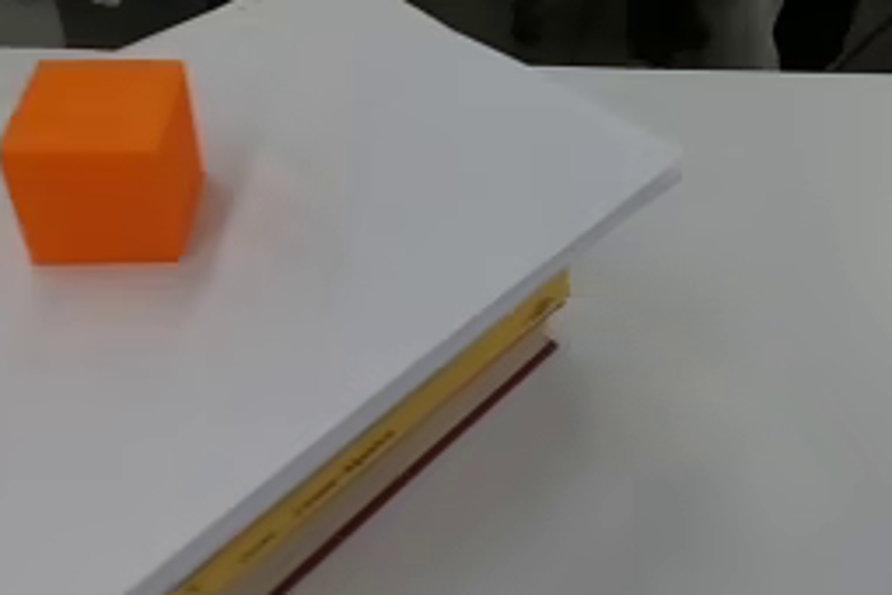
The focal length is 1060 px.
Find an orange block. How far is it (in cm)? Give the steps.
Location: (99, 145)
Edge pixels: (99, 61), (99, 260)
Size in the image = 260 - 61 = 199 px
True size: about 6.5 cm
Distance from the camera = focal length * true size / size in the image = 1060 * 6.5 / 199 = 34.6 cm
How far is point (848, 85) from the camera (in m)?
0.729
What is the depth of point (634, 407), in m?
0.525
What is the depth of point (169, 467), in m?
0.292
